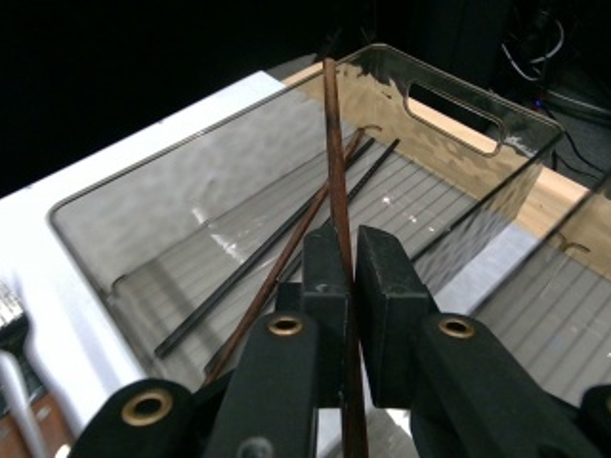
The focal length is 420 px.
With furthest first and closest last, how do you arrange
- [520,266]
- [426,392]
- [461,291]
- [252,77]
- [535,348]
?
[252,77] > [461,291] > [535,348] > [520,266] > [426,392]

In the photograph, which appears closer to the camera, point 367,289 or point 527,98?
point 367,289

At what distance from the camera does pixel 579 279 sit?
26.2cm

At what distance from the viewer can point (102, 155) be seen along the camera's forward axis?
36.6 cm

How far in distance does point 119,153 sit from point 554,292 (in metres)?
0.35

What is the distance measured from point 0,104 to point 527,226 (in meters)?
0.55

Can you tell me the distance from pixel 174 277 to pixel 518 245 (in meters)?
0.23

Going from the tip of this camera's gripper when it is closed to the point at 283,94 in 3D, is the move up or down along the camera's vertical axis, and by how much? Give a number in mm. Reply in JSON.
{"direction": "up", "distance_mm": 100}

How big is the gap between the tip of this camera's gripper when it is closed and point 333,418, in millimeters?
102

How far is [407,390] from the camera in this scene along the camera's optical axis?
7.6cm

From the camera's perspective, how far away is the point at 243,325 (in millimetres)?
248

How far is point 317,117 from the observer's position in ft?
1.06

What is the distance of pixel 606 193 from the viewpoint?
0.798 feet

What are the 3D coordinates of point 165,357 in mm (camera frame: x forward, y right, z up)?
(243, -82, -76)

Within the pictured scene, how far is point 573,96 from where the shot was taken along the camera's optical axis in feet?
4.54

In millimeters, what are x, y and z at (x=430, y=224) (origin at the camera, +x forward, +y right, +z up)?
(297, 89, 3)

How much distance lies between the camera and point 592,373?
225 millimetres

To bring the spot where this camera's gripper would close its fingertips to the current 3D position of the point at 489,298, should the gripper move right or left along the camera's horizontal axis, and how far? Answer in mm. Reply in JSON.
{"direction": "right", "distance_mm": 71}

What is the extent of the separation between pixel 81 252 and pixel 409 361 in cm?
22.5

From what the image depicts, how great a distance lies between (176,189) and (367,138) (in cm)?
17.2

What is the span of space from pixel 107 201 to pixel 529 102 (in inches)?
57.14

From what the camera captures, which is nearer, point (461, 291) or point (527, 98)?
point (461, 291)

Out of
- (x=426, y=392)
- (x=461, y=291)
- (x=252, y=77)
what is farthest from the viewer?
(x=252, y=77)

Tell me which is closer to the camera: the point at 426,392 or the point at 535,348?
the point at 426,392

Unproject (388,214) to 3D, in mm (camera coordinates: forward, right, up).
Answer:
(304, 61, 10)

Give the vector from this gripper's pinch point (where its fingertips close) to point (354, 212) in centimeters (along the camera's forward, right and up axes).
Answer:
(19.5, 2.7, 1.9)

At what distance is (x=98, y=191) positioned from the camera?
234 millimetres
